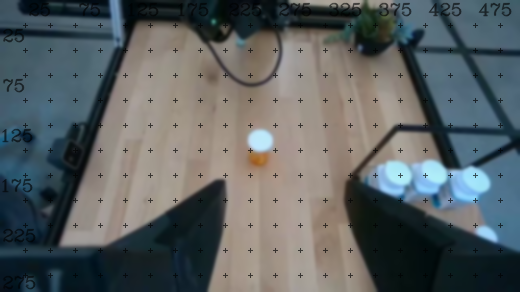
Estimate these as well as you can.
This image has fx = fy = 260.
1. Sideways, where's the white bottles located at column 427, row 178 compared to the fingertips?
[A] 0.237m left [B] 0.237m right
[B]
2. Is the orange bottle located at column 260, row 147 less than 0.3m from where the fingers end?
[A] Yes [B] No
[B]
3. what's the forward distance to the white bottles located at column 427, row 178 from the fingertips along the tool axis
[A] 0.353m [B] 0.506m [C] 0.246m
[C]
